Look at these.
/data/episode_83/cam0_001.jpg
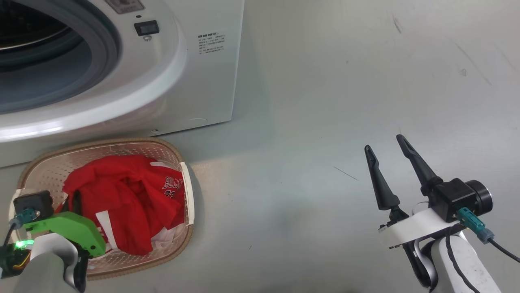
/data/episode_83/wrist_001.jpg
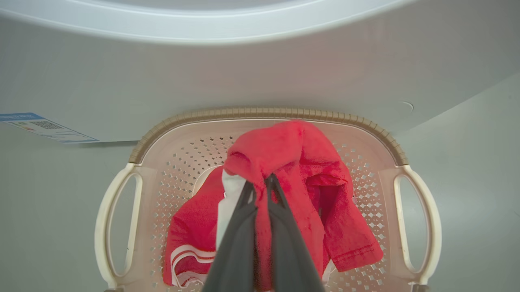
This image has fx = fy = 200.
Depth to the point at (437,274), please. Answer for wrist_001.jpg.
About 36.1 cm
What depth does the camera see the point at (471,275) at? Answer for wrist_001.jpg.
About 38.1 cm
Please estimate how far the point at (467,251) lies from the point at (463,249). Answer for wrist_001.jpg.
About 1.2 cm
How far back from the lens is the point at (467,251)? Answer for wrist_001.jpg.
About 39.0 cm
